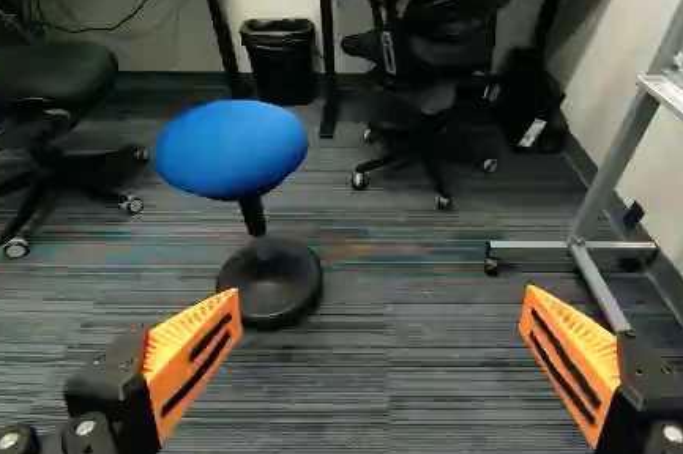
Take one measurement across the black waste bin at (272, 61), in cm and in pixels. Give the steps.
Real size ≈ 34.5 cm
Opposite edges: (249, 62), (313, 60)
Size in pixels = √((313 - 249)² + (62 - 60)²) = 64 px
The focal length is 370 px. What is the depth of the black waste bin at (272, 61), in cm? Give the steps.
Distance from the camera = focal length × real size / size in pixels = 370 × 34.5 / 64 = 199.5 cm
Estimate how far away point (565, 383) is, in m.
0.14
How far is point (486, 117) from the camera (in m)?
2.10
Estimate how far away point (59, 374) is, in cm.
100.4
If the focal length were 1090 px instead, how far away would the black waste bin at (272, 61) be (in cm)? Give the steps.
Distance from the camera = focal length × real size / size in pixels = 1090 × 34.5 / 64 = 587.6 cm
